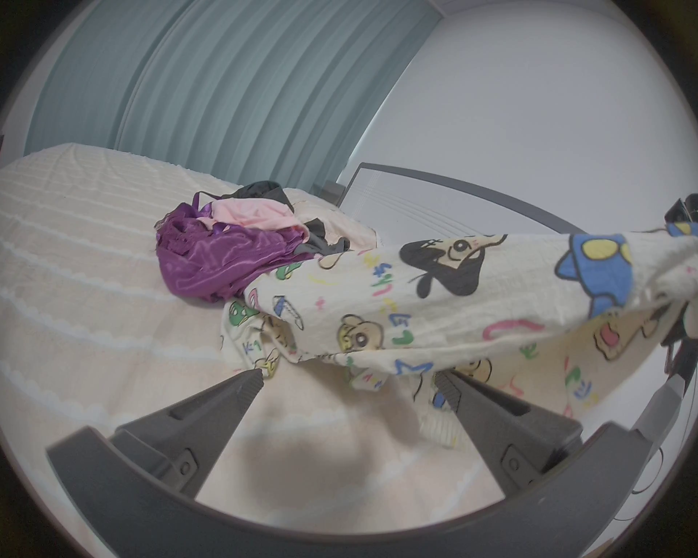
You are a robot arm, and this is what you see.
Depth to point (267, 139), please.
1068 mm

If you measured straight from point (270, 118) to point (267, 139) with a ruler, what would you get?
152 mm

What distance is point (295, 398) from the camera at?
168 mm

Find the depth of point (281, 347).
199 mm

Which one is closer up, point (205, 153) or point (454, 124)?
Point (454, 124)

If I'm looking through this camera, how far away is point (270, 118)?
989 mm

I'd like to know the distance between point (475, 201) and point (281, 347).
687 mm

How far from the camera would you say point (475, 201) is?
528 mm

